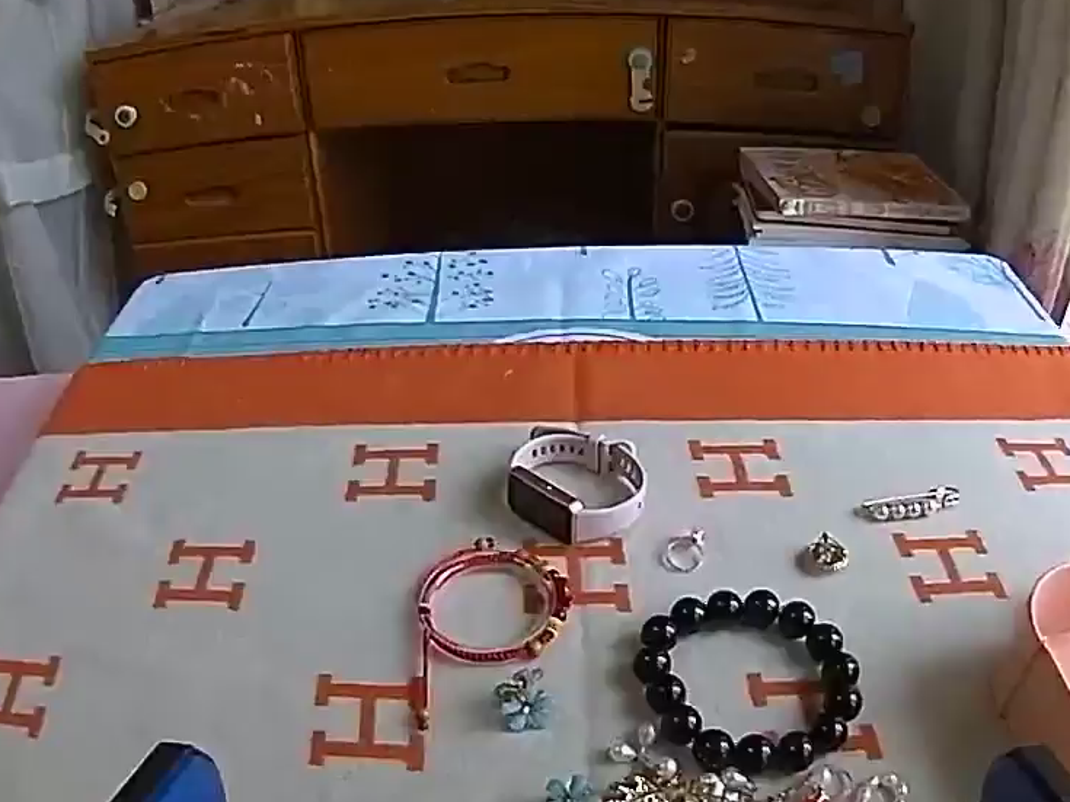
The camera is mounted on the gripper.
- pearl bar pin pixel: (907, 504)
- the pale watch grip opening (centimeters): 6.9
- the wooden desk at (497, 96) z-depth (centimeters): 113.6
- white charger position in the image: no white charger visible
